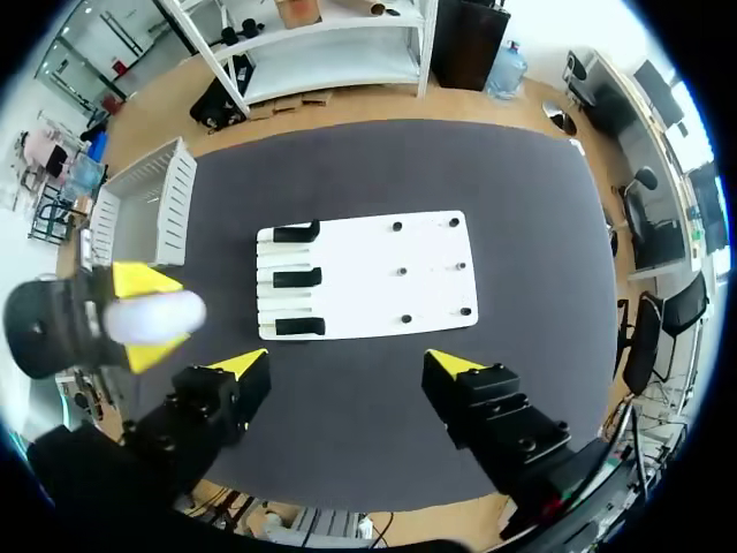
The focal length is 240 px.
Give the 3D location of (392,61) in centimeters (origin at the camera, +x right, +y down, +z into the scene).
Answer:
(23.2, -128.8, 108.8)

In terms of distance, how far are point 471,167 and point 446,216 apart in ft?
0.34

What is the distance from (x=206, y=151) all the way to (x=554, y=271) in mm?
1807

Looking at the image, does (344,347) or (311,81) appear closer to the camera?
(344,347)

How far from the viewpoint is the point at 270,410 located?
0.30 metres

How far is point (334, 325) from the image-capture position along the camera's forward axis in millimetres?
306

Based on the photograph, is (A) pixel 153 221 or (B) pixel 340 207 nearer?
(B) pixel 340 207

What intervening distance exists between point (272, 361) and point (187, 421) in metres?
0.28

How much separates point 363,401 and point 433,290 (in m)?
0.17

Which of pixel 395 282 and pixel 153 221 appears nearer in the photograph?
pixel 395 282

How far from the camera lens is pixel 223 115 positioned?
117.2cm

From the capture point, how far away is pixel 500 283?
29.8 centimetres

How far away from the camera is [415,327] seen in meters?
0.30

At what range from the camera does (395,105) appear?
3.892 ft

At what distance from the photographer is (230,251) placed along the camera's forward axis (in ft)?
1.12

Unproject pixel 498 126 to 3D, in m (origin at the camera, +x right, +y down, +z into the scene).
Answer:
(0.268, -0.268, 0.339)

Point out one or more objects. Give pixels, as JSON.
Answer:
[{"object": "white slatted box", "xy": [146, 214]}, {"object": "case", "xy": [154, 316]}]

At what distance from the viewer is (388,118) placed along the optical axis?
46.31 inches
